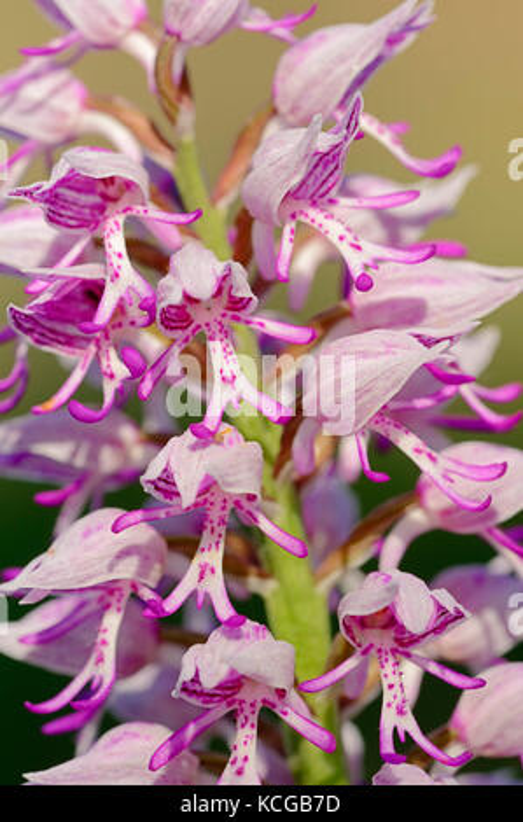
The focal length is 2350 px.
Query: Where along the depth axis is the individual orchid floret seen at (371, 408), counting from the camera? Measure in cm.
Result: Close to 24.4cm.
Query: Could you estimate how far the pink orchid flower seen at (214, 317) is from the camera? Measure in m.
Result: The camera is 0.244m from the pink orchid flower seen at (214, 317).
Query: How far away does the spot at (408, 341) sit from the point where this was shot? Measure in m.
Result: It's about 0.244m away.
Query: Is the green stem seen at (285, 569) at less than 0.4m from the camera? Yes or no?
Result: yes
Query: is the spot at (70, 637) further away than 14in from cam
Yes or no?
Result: no
